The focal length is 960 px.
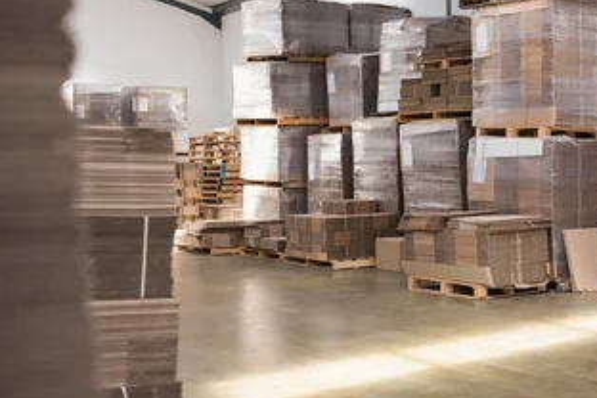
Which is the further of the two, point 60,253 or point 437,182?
point 437,182

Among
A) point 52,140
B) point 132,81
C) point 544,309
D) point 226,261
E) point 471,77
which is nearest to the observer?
point 52,140

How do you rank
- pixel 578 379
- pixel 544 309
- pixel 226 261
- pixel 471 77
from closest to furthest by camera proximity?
pixel 578 379
pixel 544 309
pixel 471 77
pixel 226 261

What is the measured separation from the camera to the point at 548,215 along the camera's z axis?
29.2 ft

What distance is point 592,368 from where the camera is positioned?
5571 millimetres

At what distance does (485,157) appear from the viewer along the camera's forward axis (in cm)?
938

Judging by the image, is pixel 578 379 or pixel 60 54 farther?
pixel 578 379

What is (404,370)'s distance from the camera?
18.9ft

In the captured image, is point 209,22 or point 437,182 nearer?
point 437,182

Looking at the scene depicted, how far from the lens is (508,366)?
576 cm

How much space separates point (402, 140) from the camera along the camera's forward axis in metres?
11.2

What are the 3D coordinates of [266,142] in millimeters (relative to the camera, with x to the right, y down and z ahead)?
(-452, -825, 14095)

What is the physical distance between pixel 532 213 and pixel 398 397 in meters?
4.34

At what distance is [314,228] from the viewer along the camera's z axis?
11872 millimetres

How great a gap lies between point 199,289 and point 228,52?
13930mm

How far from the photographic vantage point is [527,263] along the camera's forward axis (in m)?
8.69

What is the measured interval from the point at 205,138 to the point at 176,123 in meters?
1.63

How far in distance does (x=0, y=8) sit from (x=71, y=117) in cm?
10

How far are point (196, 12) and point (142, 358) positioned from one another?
70.0 ft

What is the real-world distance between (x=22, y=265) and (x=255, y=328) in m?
6.88

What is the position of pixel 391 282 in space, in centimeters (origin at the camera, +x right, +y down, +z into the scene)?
(98, 88, 1012)

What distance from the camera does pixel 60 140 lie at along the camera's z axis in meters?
0.75

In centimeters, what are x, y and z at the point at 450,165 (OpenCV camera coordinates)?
(168, -37, 1052)
